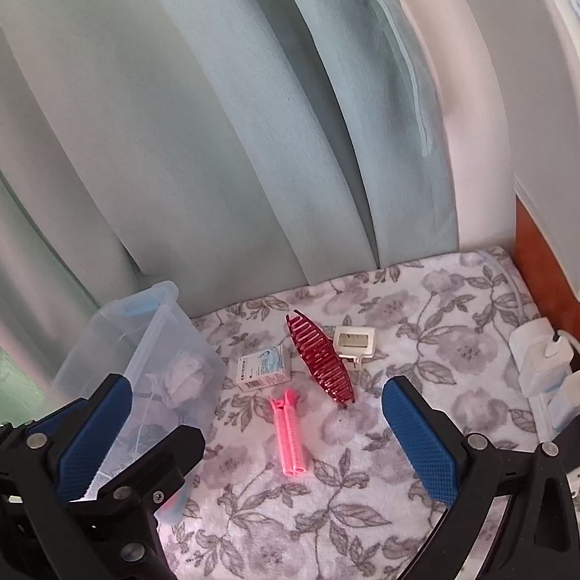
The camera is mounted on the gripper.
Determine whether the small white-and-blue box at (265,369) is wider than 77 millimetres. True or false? false
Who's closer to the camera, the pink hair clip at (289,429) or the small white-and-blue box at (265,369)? the pink hair clip
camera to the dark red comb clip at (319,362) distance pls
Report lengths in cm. 33.3 centimetres
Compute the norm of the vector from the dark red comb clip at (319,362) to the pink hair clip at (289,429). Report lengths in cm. 8.5 centimetres
